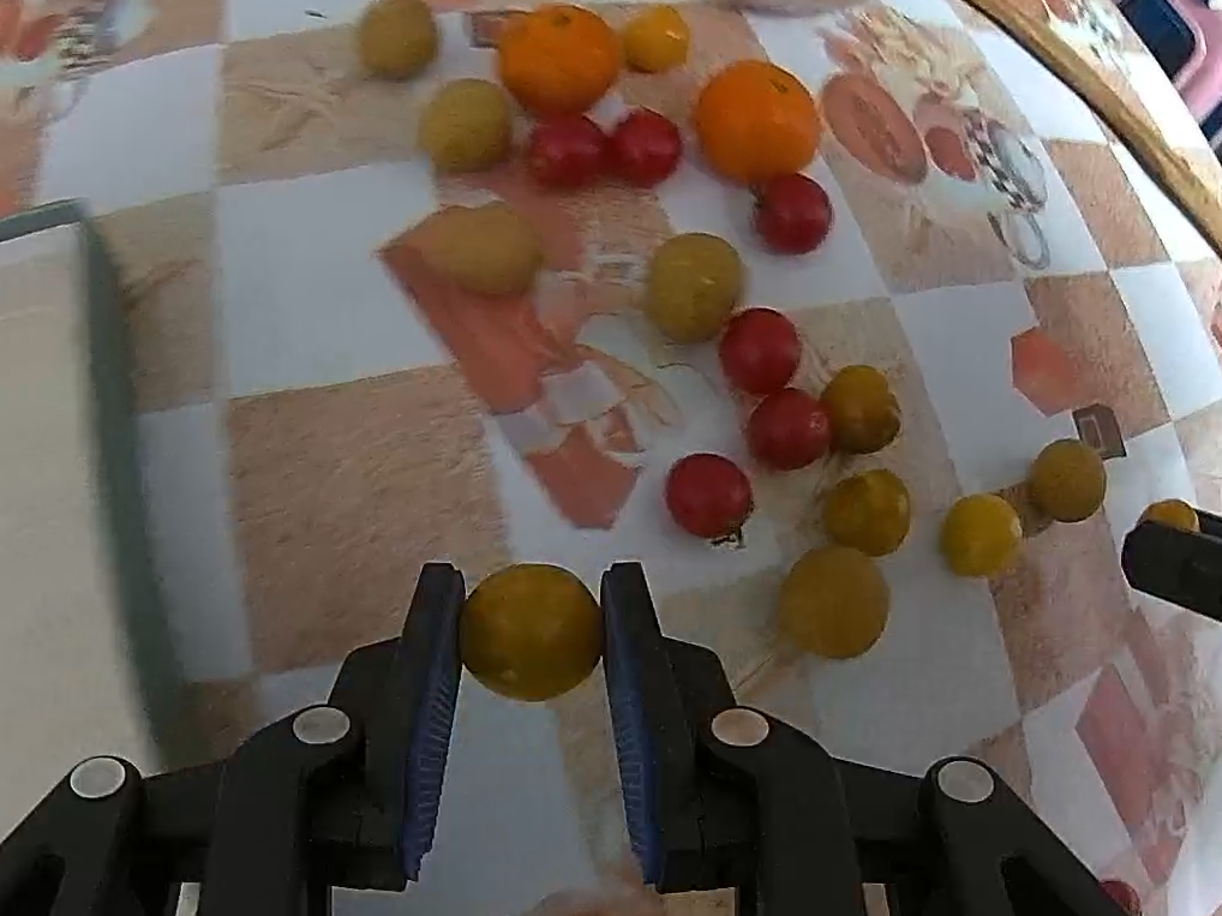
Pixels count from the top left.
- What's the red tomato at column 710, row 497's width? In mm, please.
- 21 millimetres.
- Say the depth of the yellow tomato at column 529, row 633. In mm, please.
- 112 millimetres.
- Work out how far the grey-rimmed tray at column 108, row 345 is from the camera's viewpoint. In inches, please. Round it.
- 6 inches.
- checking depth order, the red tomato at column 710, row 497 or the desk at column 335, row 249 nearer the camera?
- The red tomato.
